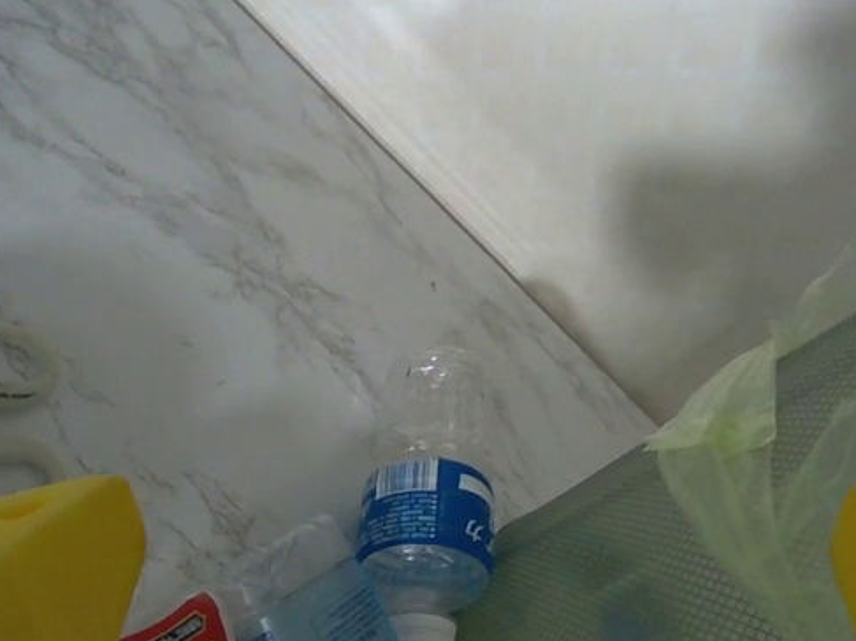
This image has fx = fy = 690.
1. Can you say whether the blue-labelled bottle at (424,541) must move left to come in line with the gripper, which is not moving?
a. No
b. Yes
a. No
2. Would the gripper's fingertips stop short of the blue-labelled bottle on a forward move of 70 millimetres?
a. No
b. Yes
b. Yes
